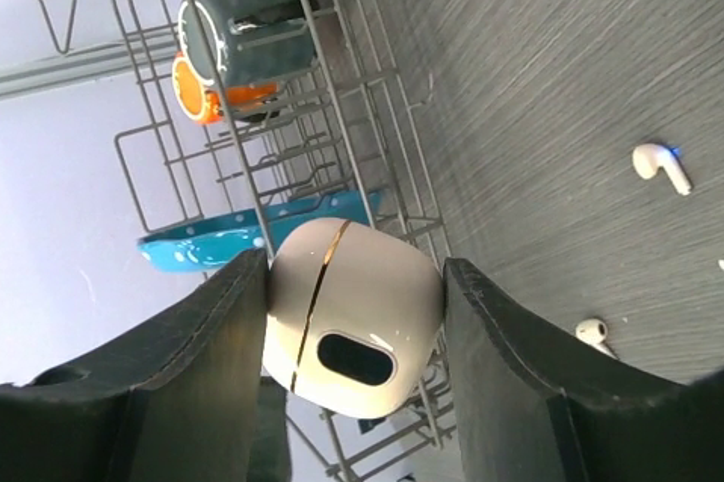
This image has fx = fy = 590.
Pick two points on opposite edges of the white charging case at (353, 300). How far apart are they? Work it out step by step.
Actual size ≈ 4.7 cm
Endpoints: (318, 406), (377, 231)
Size in the image = √((377 - 318)² + (406 - 231)²) = 185 px
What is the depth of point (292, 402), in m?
0.820
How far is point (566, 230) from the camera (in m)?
0.363
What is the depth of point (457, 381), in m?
0.125
